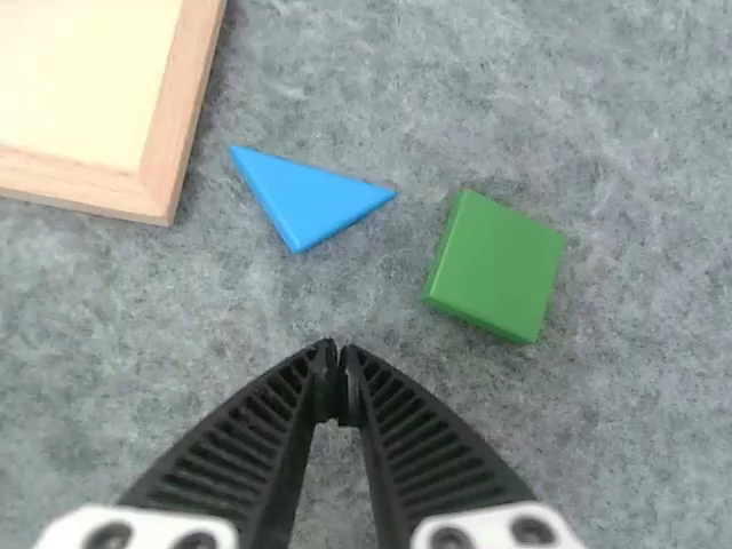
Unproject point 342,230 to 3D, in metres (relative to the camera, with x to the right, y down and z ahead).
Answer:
(-0.010, -0.013, 0.153)

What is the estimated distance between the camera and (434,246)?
15.9 cm

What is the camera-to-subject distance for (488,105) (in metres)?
0.173

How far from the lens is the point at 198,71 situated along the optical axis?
14.4 cm

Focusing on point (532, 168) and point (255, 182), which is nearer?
point (255, 182)

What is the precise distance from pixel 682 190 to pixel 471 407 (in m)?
0.111

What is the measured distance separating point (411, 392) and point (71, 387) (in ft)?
0.282

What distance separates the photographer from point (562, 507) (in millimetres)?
153

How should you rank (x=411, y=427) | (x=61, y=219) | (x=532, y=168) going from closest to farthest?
(x=411, y=427), (x=61, y=219), (x=532, y=168)

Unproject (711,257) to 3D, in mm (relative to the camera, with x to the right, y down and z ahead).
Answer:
(118, -6, 183)

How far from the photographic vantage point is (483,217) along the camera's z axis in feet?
0.503

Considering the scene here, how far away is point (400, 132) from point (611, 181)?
0.076 metres

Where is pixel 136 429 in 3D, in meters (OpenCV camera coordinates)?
(-0.061, 0.039, 0.132)

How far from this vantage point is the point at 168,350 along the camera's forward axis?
137 mm

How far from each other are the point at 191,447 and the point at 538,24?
0.175m

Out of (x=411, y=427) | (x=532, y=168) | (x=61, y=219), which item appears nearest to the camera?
(x=411, y=427)

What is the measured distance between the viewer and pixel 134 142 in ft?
0.464

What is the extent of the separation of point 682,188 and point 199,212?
0.538ft

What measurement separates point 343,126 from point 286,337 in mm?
67

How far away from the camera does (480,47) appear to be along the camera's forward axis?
176 mm

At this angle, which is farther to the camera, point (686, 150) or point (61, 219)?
point (686, 150)

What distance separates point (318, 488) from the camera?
13.8cm

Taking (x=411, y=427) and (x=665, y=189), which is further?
(x=665, y=189)
